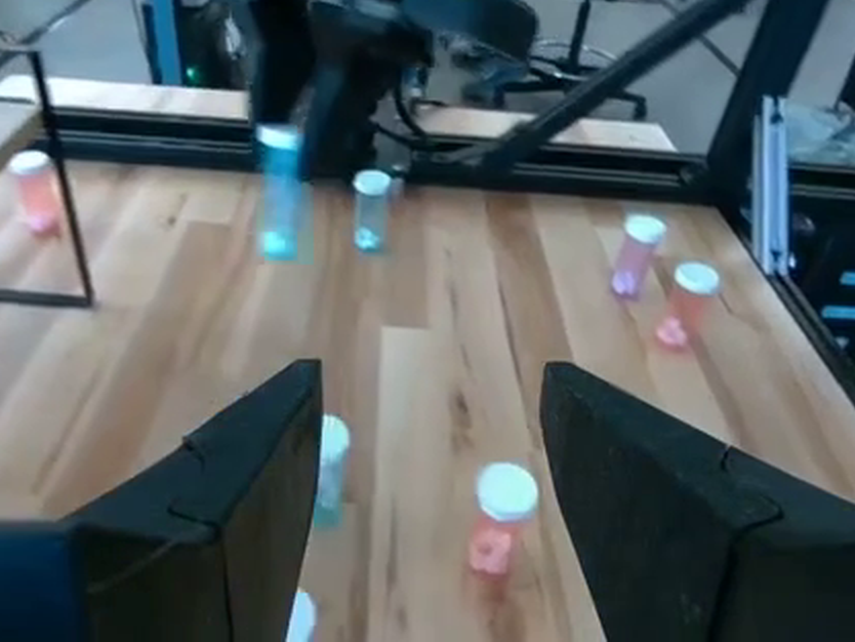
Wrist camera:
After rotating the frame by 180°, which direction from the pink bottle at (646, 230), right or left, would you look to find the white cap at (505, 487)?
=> right
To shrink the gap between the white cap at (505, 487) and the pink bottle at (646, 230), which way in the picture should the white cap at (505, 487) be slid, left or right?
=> right
